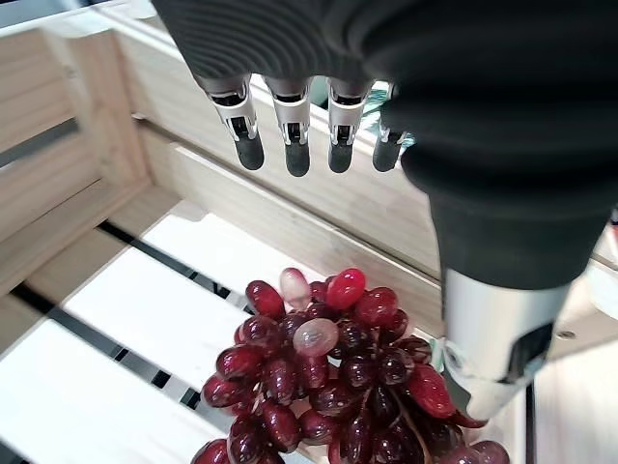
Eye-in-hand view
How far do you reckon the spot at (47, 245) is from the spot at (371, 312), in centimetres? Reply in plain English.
The distance is about 27.2 cm.

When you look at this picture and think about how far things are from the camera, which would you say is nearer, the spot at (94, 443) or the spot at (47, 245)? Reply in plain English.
the spot at (94, 443)

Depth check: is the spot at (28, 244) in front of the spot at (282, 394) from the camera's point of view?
No.

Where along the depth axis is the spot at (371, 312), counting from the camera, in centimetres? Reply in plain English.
About 22.3 cm.

